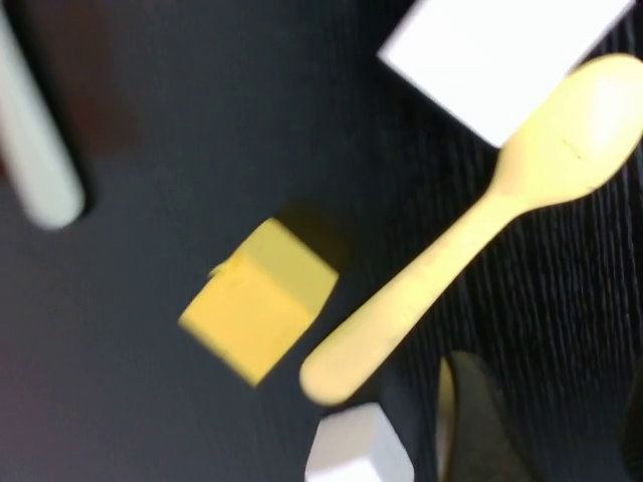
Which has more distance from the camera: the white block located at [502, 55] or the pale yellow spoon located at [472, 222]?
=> Between the pale yellow spoon located at [472, 222] and the white block located at [502, 55], the greater distance from the camera belongs to the pale yellow spoon.
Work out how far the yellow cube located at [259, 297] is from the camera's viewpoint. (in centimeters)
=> Relative to the camera, the yellow cube located at [259, 297] sits at a depth of 21.7 cm.
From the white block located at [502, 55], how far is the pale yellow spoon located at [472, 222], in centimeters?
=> A string stretched from the white block located at [502, 55] to the pale yellow spoon located at [472, 222] would measure 5.6 cm.
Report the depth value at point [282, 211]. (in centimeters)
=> Point [282, 211] appears at a camera distance of 23.1 cm.
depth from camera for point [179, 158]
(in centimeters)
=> Point [179, 158] lies at roughly 23.5 cm from the camera.
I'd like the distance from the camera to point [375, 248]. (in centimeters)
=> Point [375, 248] appears at a camera distance of 22.6 cm.
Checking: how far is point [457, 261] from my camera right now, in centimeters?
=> The range from the camera to point [457, 261] is 21.2 cm.
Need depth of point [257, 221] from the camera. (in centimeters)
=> Relative to the camera, point [257, 221] sits at a depth of 23.5 cm.
